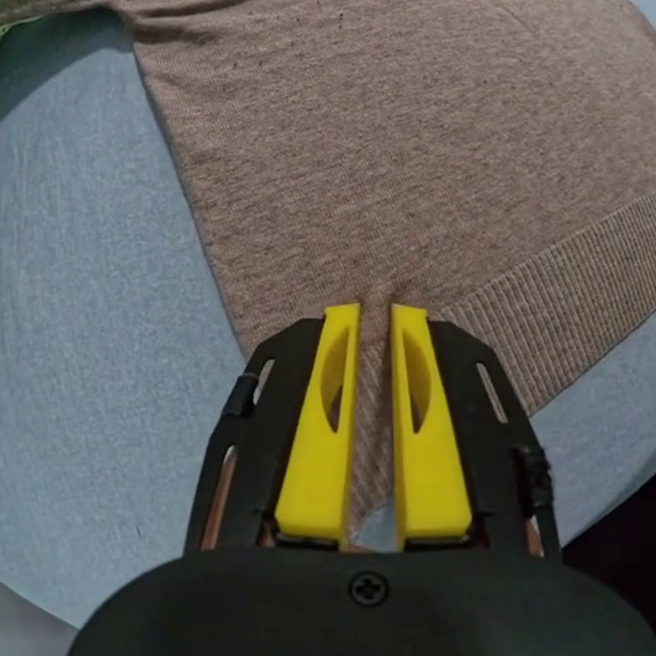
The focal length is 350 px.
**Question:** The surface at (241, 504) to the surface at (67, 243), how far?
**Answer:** 191 millimetres

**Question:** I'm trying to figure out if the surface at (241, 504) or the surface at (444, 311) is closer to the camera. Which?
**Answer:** the surface at (241, 504)

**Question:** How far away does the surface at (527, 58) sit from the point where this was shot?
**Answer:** 179 millimetres

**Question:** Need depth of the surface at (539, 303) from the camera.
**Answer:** 178 millimetres

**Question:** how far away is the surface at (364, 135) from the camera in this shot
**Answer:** 175 millimetres

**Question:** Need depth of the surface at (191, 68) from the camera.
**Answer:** 171 millimetres

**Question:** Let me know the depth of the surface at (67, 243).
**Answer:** 171 millimetres

